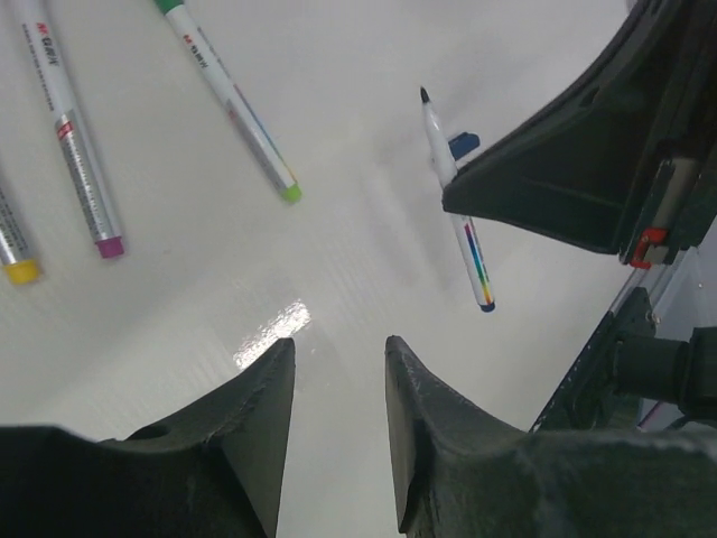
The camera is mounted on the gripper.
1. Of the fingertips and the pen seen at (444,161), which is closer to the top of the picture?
The pen seen at (444,161).
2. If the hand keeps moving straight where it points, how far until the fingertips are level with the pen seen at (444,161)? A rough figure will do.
Roughly 0.10 meters.
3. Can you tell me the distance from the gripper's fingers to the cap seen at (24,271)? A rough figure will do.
Roughly 0.12 meters.
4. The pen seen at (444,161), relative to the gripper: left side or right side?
Right.
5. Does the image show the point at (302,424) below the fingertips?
Yes.
